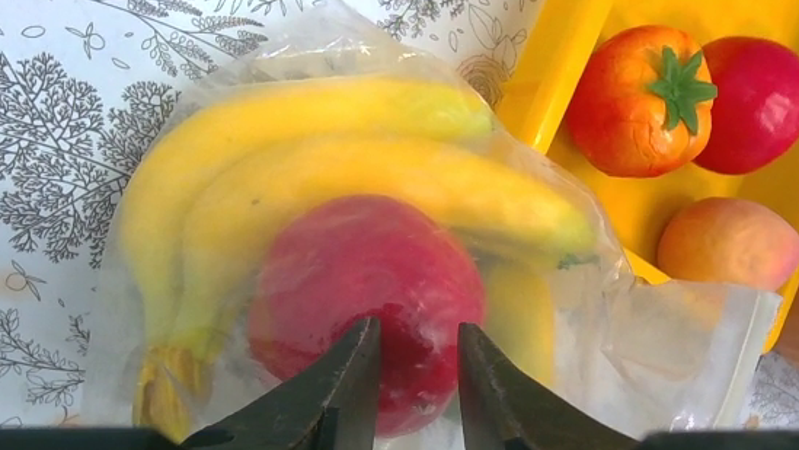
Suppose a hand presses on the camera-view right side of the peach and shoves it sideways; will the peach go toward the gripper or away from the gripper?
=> toward the gripper
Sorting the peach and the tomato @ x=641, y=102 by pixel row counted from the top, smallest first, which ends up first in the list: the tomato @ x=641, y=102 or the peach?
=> the tomato
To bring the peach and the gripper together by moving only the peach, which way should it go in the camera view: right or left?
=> left
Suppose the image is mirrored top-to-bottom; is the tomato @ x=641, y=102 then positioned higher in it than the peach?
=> no
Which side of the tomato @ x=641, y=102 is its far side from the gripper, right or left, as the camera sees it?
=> right
